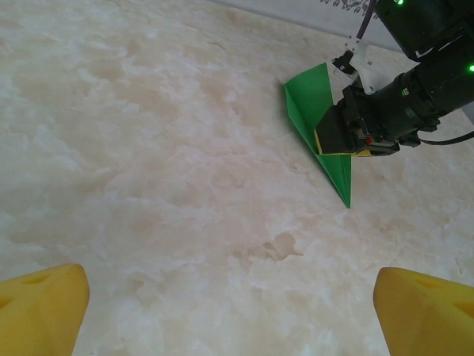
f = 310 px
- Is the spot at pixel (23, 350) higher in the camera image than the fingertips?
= No.
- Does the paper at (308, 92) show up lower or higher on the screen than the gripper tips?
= Higher.
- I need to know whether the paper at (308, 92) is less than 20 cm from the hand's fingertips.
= No.
